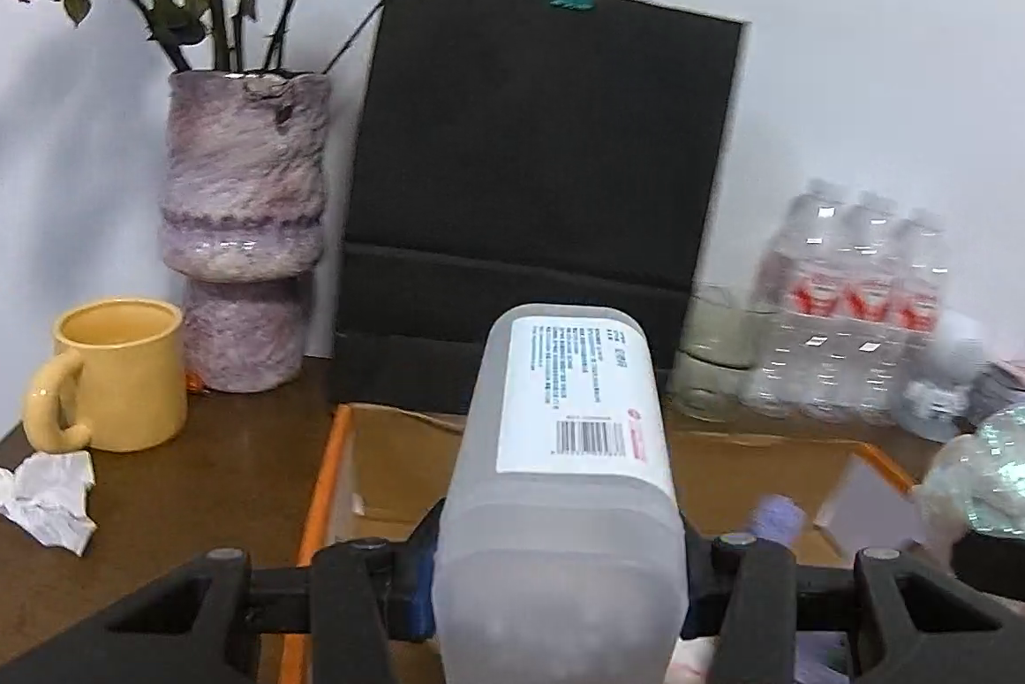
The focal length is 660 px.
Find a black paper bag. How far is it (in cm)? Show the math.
Pixel: (540, 182)
Edges: (349, 174), (704, 243)
Span in the image = √((704 − 349)² + (243 − 174)²) = 362 px
Real span ≈ 25.1 cm
Depth = focal length × real span / span in the image = 660 × 25.1 / 362 = 45.8 cm
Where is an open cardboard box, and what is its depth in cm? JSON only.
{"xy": [743, 463], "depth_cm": 39.0}
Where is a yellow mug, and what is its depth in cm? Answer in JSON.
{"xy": [118, 385], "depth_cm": 34.7}
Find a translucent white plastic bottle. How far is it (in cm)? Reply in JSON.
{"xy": [569, 463], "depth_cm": 10.6}
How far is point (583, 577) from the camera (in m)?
0.094
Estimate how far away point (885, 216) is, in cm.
56.0
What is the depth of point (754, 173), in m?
0.566
